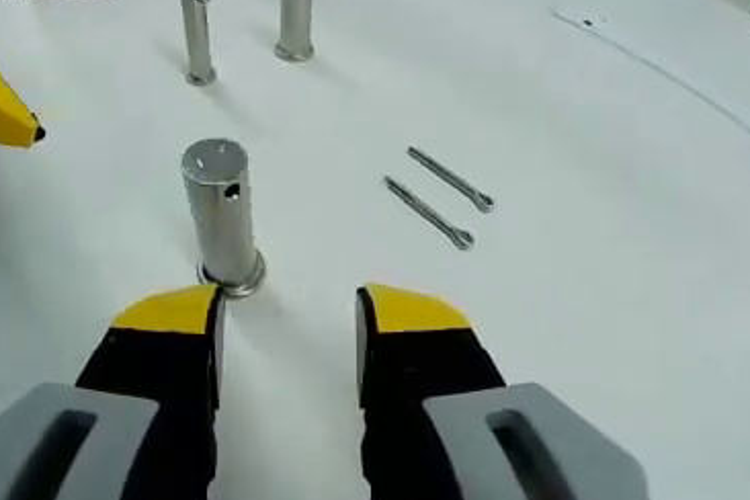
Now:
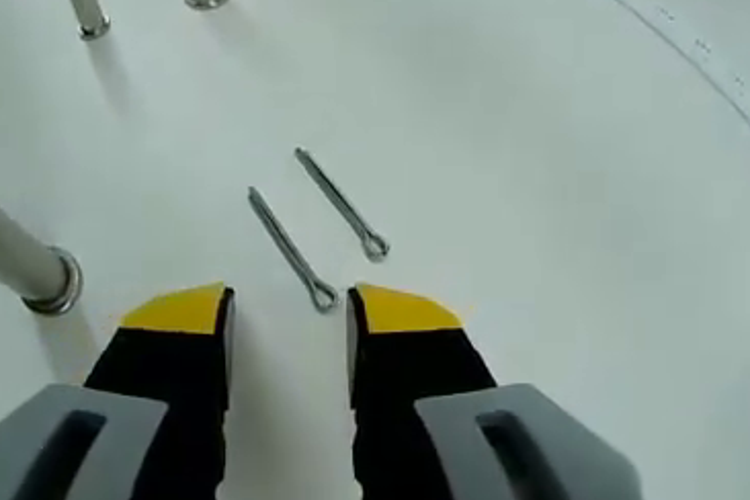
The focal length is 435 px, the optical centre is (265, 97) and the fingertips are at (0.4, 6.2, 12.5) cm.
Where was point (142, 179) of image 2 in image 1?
[291, 182]
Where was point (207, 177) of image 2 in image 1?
[346, 175]
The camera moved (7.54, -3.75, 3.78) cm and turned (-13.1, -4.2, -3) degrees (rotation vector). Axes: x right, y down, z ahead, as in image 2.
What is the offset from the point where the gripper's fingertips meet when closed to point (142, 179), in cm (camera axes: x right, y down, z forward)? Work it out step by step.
In image 1: (291, 182)
Lens distortion: small
Corrected for the turn = (291, 182) rotated by (13.1, 4.2, 3) degrees = (321, 84)
Parallax in x = 321 − 142 = 179 px
Pixels from centre = 321 − 265 = 56 px
Depth = (focal length × move right − pixels from centre × move ahead) / parallax = (435 × 7.54 − 56 × 3.78) / 179 = (3279.9 − 211.68) / 179 = 3068.22 / 179 = 17.1 cm
Right of the camera ≈ -5.1 cm
Down from the camera ≈ 3.4 cm
Offset = (right, down, depth) − fingertips = (-5.1, 3.4, 17.1) − (0.4, 6.2, 12.5) = (-5.5, -2.8, 4.6) cm
Between the fingers? no
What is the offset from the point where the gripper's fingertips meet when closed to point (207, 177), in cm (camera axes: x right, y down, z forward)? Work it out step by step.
In image 1: (346, 175)
Lens distortion: small
Corrected for the turn = (346, 175) rotated by (13.1, 4.2, 3) degrees = (376, 80)
Parallax in x = 376 − 207 = 169 px
Pixels from centre = 376 − 265 = 111 px
Depth = (focal length × move right − pixels from centre × move ahead) / parallax = (435 × 7.54 − 111 × 3.78) / 169 = (3279.9 − 419.58) / 169 = 2860.32 / 169 = 16.9 cm
Right of the camera = (x − centre x) × depth / focal length = (207 − 265) × 16.9 / 435 = -2.3 cm
Down from the camera = (y − centre y) × depth / focal length = (177 − 97) × 16.9 / 435 = 3.1 cm
Offset = (right, down, depth) − fingertips = (-2.3, 3.1, 16.9) − (0.4, 6.2, 12.5) = (-2.7, -3.1, 4.4) cm
Between the fingers? no
